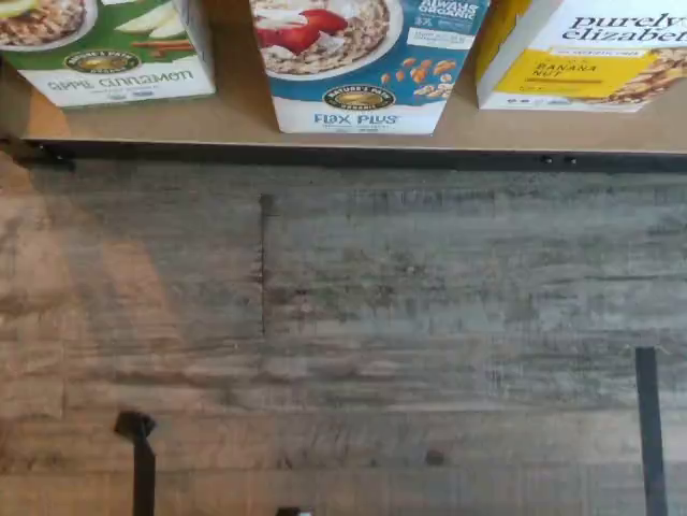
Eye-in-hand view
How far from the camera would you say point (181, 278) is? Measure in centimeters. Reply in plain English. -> The distance between the lens and point (181, 278) is 59.8 centimeters.
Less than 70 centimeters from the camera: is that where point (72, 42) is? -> yes
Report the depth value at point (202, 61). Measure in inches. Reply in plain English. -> The distance between the lens and point (202, 61) is 18.6 inches.
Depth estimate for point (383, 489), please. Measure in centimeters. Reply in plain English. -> Relative to the camera, point (383, 489) sits at a depth of 58.7 centimeters.
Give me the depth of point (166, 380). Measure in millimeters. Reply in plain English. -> The distance between the lens and point (166, 380) is 591 millimeters.
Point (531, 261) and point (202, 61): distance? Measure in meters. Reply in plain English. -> Between point (531, 261) and point (202, 61), the distance is 0.340 meters.
